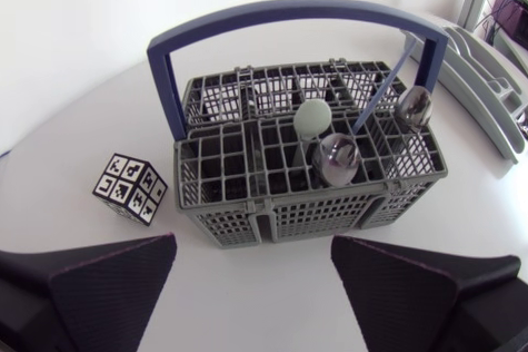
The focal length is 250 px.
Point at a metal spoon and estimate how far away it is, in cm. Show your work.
Location: (337, 158)
Endpoints: (317, 170), (358, 149)
Apparent size = sqrt((358 - 317)**2 + (170 - 149)**2) = 46 px
Physical size ~ 3.0 cm
Depth = focal length * physical size / apparent size = 250 * 3.0 / 46 = 16.3 cm
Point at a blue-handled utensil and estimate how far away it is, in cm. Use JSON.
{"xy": [368, 110], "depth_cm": 17.9}
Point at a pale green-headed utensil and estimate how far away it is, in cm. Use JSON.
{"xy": [311, 111], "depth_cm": 14.6}
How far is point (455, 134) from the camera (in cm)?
31.8
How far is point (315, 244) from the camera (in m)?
0.265
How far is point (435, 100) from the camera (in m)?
0.356
